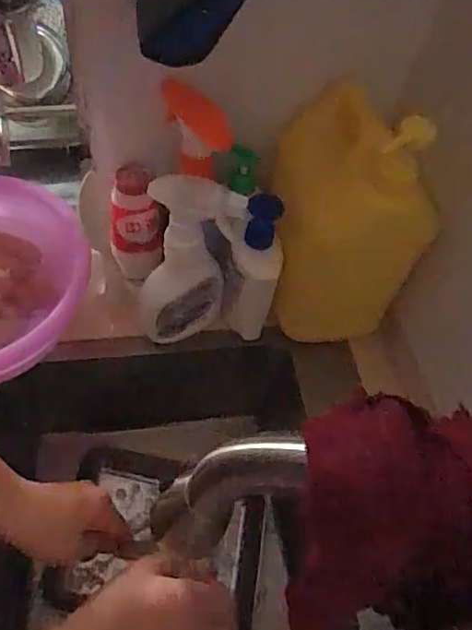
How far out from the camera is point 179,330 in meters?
0.64

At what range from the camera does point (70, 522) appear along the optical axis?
461mm

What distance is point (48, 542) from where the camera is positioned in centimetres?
45.4

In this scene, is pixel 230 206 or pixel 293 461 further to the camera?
pixel 230 206

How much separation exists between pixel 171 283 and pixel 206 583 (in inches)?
10.84

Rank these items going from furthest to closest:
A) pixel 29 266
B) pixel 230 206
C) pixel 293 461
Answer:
1. pixel 29 266
2. pixel 230 206
3. pixel 293 461

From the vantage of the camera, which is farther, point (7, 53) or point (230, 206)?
point (7, 53)

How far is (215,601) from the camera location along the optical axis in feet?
1.50

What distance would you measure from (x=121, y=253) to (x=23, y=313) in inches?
5.44

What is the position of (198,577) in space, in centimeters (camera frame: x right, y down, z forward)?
(-3.3, 20.8, 45.8)

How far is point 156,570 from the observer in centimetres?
46.2

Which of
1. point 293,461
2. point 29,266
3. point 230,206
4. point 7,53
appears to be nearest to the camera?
point 293,461

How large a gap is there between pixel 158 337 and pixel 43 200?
0.734ft

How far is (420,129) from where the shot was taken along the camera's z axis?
412mm

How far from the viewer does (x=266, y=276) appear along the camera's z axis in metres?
0.55

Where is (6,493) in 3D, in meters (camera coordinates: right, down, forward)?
(-0.185, 0.141, 0.431)

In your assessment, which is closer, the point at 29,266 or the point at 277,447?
the point at 277,447

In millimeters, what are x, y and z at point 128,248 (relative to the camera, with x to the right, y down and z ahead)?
(-136, -86, 650)

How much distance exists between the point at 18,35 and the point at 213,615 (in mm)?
572

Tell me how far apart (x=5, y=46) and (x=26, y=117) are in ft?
0.64

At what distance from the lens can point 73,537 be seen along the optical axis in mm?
464

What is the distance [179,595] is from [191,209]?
1.044 ft

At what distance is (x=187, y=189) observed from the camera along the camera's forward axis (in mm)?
483
